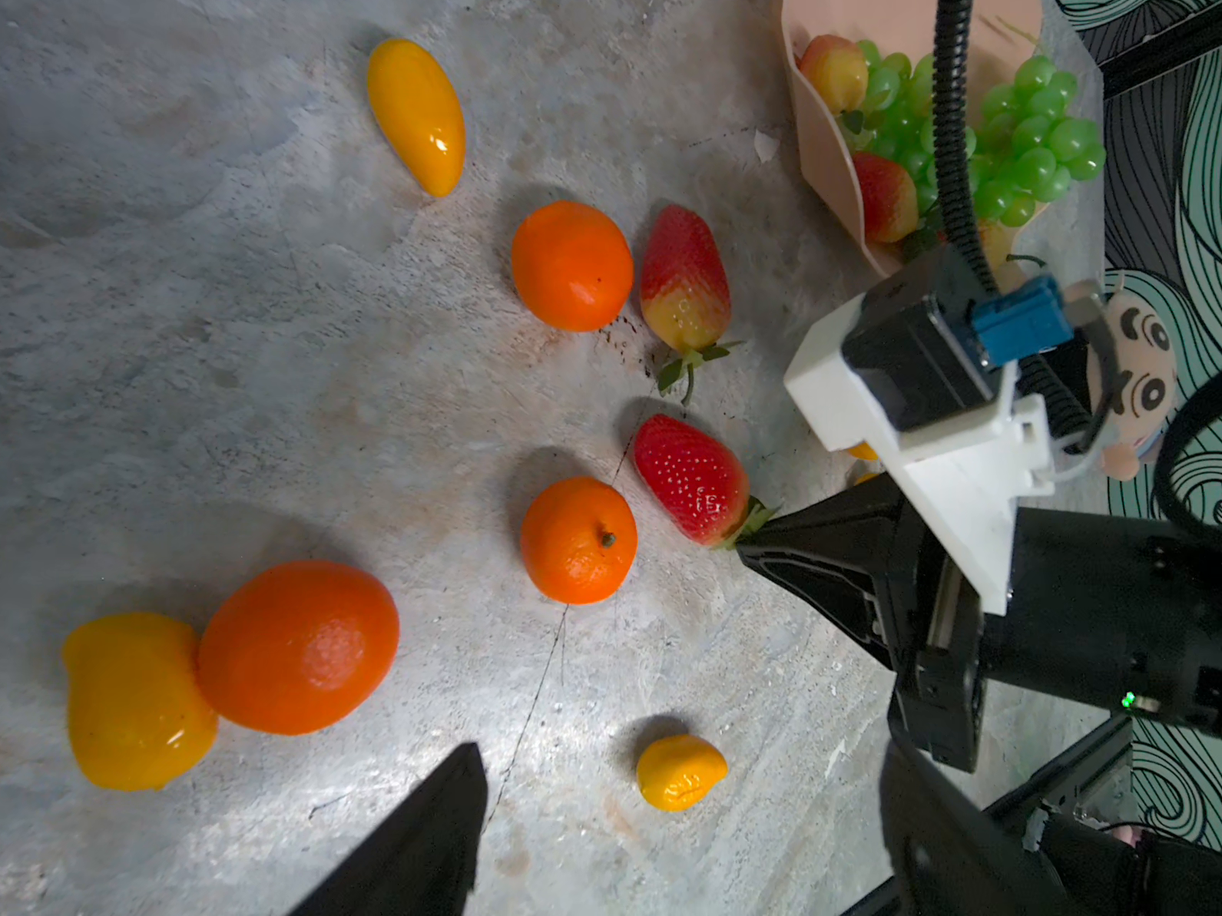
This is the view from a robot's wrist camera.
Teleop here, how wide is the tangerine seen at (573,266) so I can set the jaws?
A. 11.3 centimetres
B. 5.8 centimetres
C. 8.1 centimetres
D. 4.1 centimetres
D
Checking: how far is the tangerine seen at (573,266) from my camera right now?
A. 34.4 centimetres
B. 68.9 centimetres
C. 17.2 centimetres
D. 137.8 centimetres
C
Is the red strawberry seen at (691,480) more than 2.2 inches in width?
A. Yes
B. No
B
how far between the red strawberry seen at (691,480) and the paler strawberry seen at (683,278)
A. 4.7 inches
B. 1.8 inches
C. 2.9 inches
C
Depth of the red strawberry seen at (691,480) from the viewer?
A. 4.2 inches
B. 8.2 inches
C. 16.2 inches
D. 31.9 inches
B
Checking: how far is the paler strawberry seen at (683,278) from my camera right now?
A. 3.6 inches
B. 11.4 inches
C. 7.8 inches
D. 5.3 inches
C
